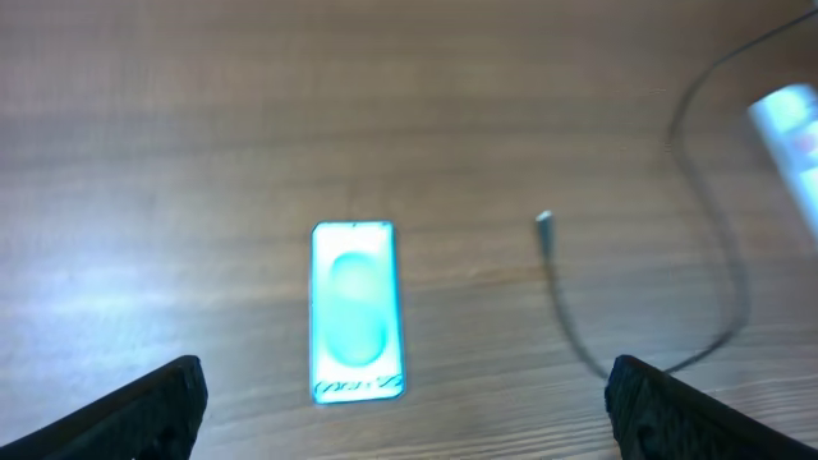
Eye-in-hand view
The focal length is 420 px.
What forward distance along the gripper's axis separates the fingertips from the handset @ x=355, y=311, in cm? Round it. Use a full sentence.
The along-axis distance from the fingertips to the handset @ x=355, y=311 works out to 21 centimeters.
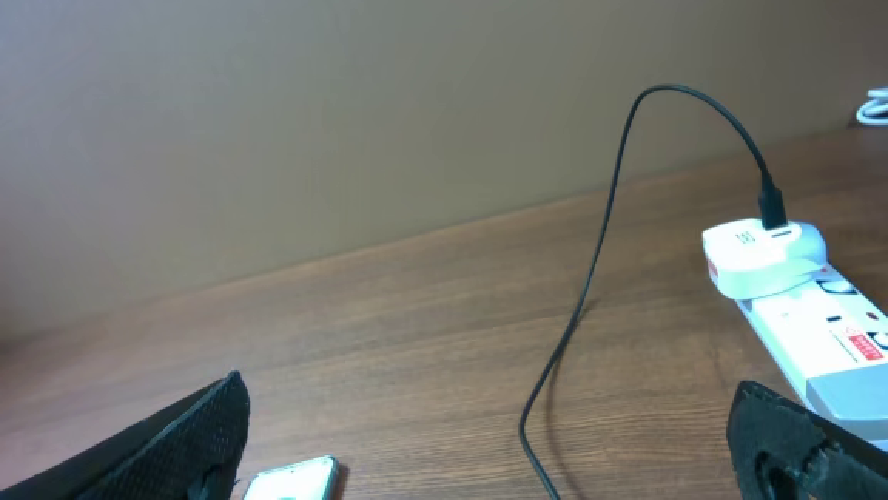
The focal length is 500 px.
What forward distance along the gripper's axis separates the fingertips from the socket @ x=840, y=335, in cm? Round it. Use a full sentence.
The along-axis distance from the fingertips to the socket @ x=840, y=335 works out to 16 centimeters.
